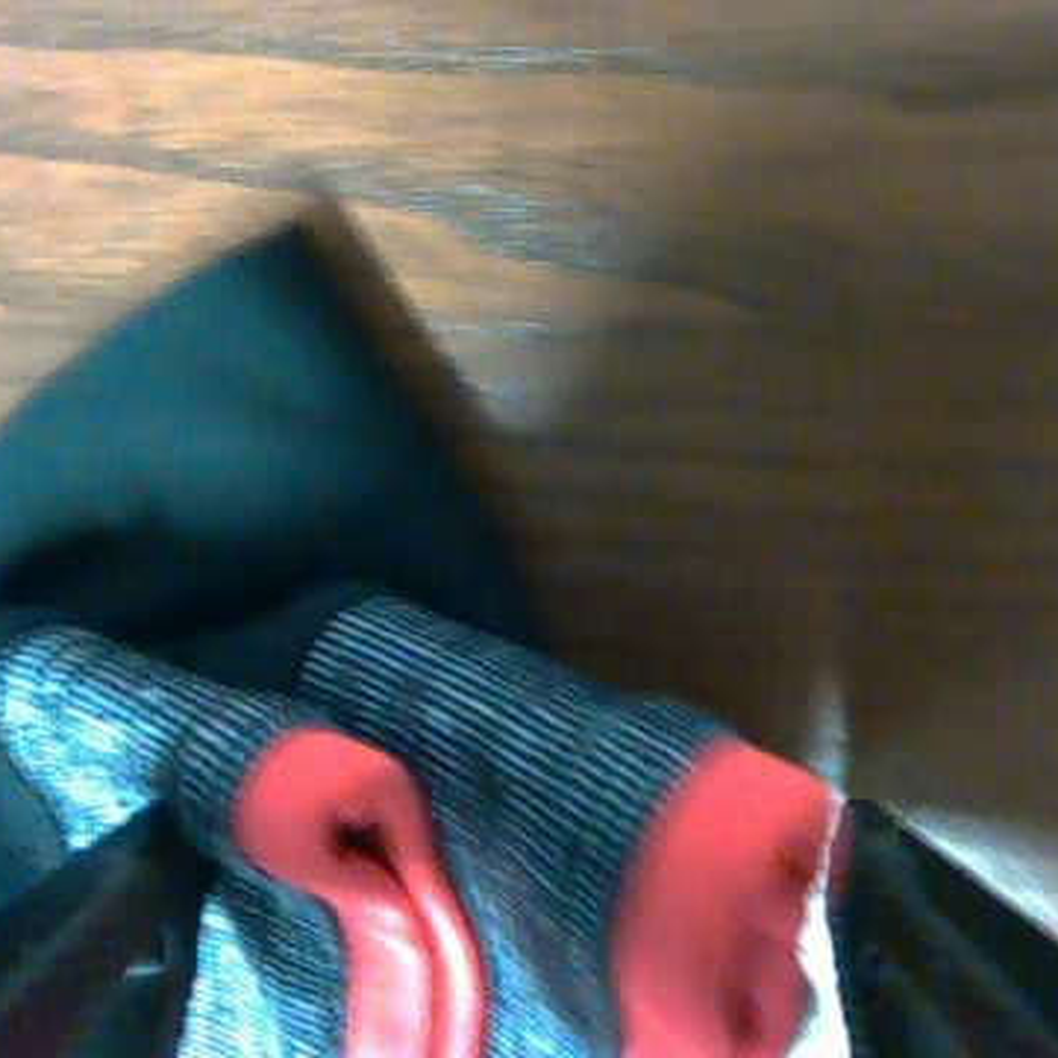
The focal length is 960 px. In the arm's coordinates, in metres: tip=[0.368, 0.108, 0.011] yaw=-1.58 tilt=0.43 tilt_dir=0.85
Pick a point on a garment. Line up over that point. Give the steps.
Garment: at (189, 598)
Spot straight below the gripper: (515, 875)
Offset right in the picture ≈ -0.049 m
Offset up in the picture ≈ 0.022 m
Picture right, in the arm's axes = (cos(yaw), sin(yaw)) = (cos(-1.58), sin(-1.58)) = (-0.009, -1.000)
Picture up, in the arm's axes = (-sin(yaw), cos(yaw)) = (1.000, -0.009)
Move = offset right × picture right + offset up × picture up = -0.049 × (-0.009, -1.000) + 0.022 × (1.000, -0.009) = (0.022, 0.049) m
New position = tip + move = (0.368, 0.108) + (0.022, 0.049) = (0.390, 0.157) m
Length of the move = √(0.022² + 0.049²) = 0.054 m
Lined up already (within 0.02 m)? 0.054 ≥ 0.02, so no
